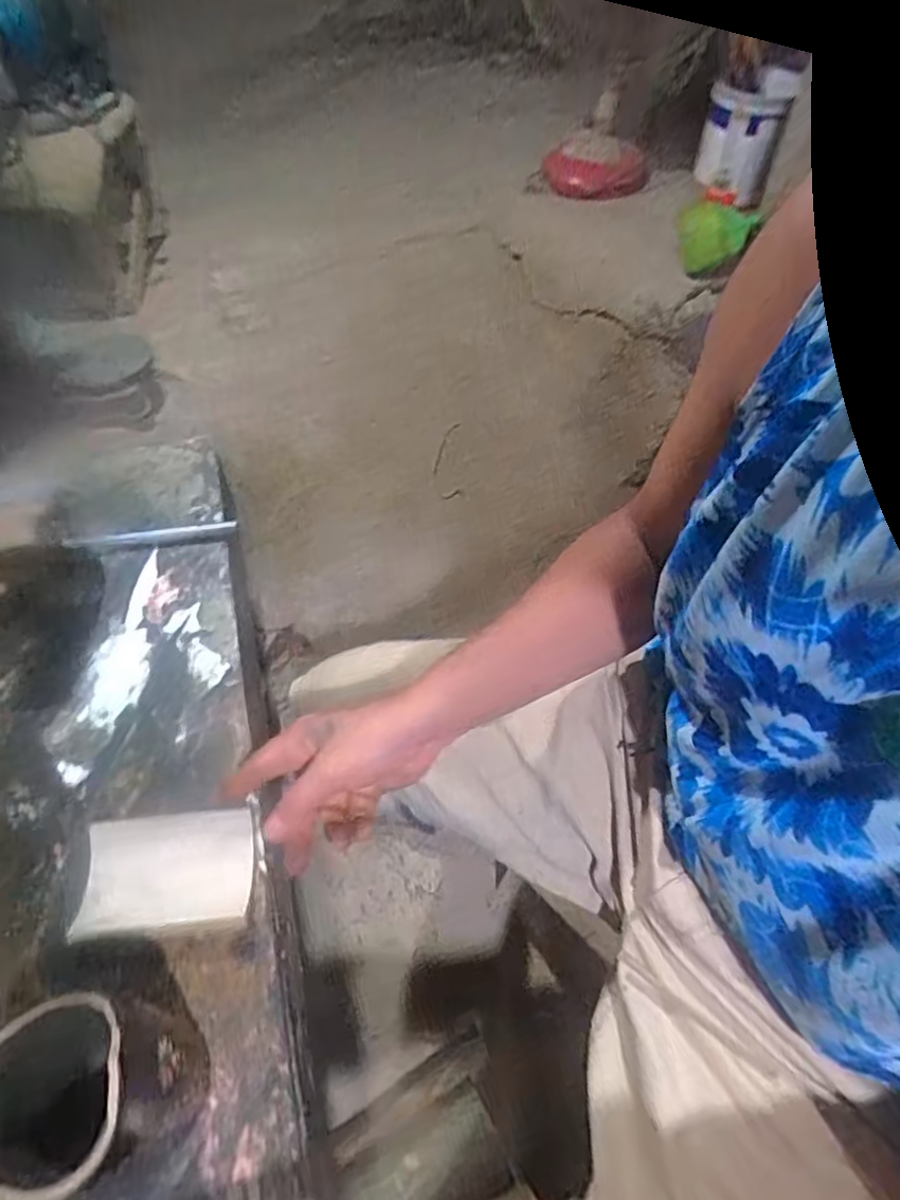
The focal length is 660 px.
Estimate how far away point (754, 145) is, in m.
1.17
